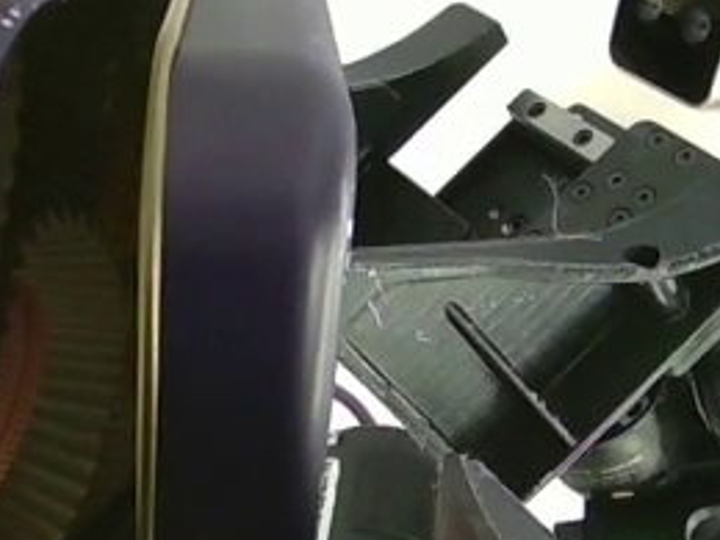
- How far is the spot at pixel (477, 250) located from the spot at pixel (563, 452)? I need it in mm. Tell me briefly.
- ~53 millimeters
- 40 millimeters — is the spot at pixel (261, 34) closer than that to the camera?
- Nope
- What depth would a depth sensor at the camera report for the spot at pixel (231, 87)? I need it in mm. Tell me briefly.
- 81 millimeters from the camera.
